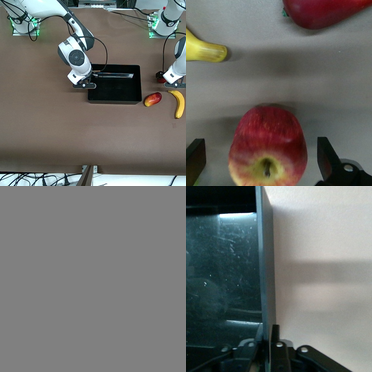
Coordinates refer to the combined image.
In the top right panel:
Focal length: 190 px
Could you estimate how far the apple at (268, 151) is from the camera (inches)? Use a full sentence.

From the viewpoint of this photo, the apple at (268, 151) is 5.8 inches away.

